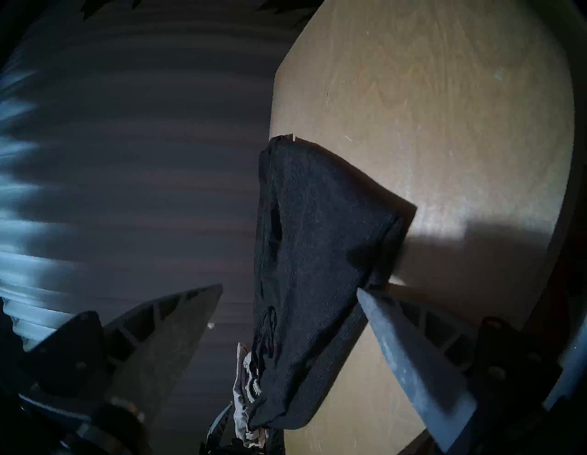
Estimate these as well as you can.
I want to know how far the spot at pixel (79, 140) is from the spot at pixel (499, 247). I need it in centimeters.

139.4 centimetres

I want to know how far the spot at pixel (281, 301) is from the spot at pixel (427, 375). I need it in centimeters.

26.9 centimetres

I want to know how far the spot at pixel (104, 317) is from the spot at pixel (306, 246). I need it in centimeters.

163.7 centimetres

